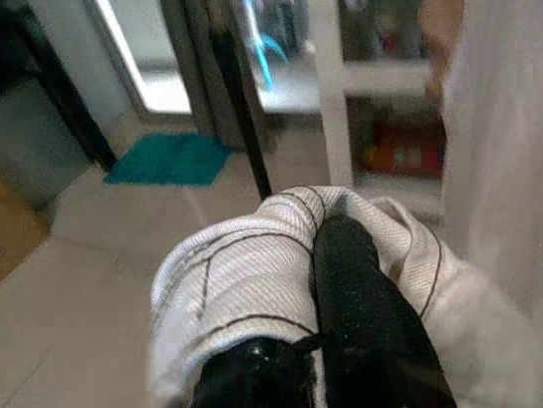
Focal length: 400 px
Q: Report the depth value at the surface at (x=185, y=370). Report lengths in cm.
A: 6 cm
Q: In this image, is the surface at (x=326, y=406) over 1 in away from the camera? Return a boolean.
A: true
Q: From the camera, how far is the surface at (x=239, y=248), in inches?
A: 3 in
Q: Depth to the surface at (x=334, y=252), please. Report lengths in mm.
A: 75 mm
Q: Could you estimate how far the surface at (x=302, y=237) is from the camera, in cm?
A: 8 cm
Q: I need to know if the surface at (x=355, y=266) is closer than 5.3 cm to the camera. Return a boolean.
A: false
